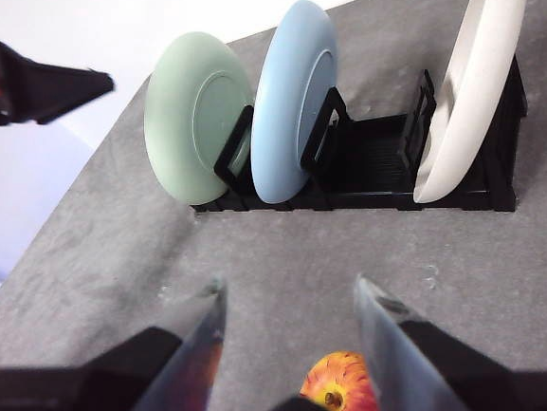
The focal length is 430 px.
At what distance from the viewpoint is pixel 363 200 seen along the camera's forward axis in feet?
1.407

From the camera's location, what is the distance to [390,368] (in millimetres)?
99

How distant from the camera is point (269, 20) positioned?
31.52 inches

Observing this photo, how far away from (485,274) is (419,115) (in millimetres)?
154

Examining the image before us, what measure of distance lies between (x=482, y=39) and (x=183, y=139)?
30.4 cm

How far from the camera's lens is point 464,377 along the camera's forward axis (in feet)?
0.231

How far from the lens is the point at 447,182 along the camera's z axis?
293 mm

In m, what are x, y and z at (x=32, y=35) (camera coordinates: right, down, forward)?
(-0.592, -0.418, 1.082)

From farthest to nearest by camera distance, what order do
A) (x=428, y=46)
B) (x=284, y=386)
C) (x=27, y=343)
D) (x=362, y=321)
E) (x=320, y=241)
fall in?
(x=27, y=343) > (x=428, y=46) > (x=320, y=241) > (x=284, y=386) > (x=362, y=321)

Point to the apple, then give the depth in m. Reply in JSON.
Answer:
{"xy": [341, 389], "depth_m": 0.281}

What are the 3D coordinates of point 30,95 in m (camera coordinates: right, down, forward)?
(-0.197, -0.090, 0.359)

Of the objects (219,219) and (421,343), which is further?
(219,219)

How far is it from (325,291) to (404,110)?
0.232m

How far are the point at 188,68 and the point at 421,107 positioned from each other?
0.780ft

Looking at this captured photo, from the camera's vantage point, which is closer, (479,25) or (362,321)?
(362,321)

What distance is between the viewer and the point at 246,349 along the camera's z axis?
16.53 inches

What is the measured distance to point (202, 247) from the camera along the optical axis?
55.0 centimetres

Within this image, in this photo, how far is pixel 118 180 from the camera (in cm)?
79.5
